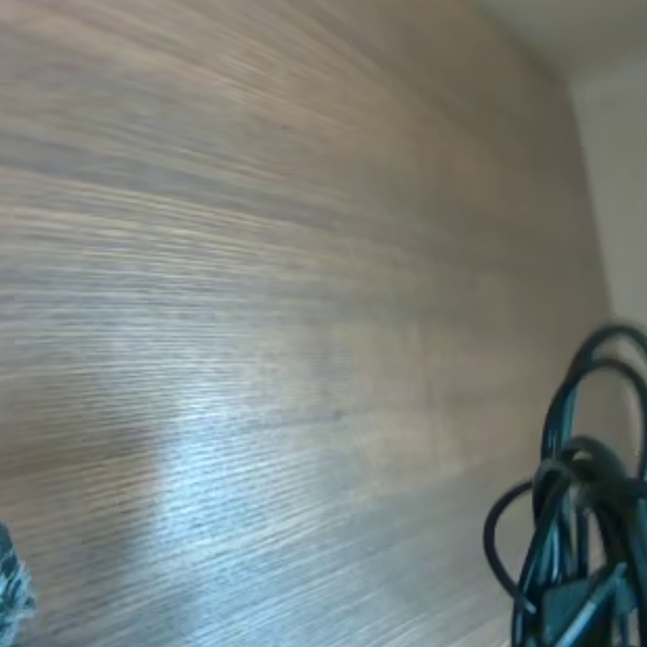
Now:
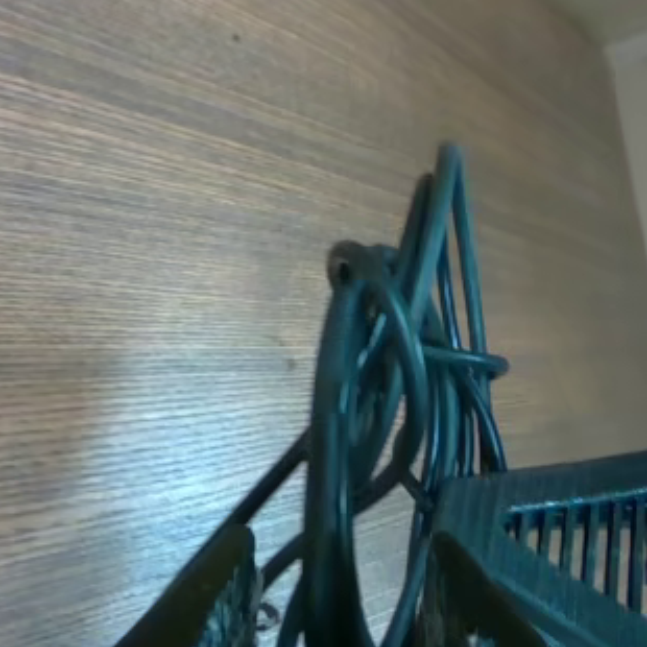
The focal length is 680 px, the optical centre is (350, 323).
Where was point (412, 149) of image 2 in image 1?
[421, 208]
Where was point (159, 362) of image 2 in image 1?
[244, 423]
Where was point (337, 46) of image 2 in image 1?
[362, 124]
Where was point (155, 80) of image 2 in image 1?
[229, 177]
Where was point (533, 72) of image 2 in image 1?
[514, 120]
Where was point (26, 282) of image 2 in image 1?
[148, 367]
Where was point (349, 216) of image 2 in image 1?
[375, 277]
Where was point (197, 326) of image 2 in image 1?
[269, 390]
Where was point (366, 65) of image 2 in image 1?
[384, 137]
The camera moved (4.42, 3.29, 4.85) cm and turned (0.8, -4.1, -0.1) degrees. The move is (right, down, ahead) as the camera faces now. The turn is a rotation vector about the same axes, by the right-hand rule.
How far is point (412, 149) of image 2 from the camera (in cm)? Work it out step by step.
Same point in image 1: (421, 208)
Lens distortion: small
Corrected for the turn = (421, 208) rotated by (-0.8, 4.1, 0.1) degrees = (471, 217)
Parallax in y = 217 - 149 = 68 px
Pixels from centre = 217 - 323 = -106 px
Depth = (focal length * move down - pixels from centre * move ahead) / parallax = (680 * 3.29 - (-106) * 4.85) / 68 = (2237.2 - (-514.1)) / 68 = 2751.3 / 68 = 40.5 cm
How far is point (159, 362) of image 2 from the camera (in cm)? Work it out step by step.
Same point in image 1: (244, 423)
Lens distortion: small
Corrected for the turn = (244, 423) rotated by (-0.8, 4.1, 0.1) degrees = (293, 432)
Parallax in x = 293 - 159 = 134 px
Pixels from centre = 293 - 350 = -57 px
Depth = (focal length * move right - pixels from centre * move ahead) / parallax = (680 * 4.42 - (-57) * 4.85) / 134 = (3005.6 - (-276.45)) / 134 = 3282.05 / 134 = 24.5 cm
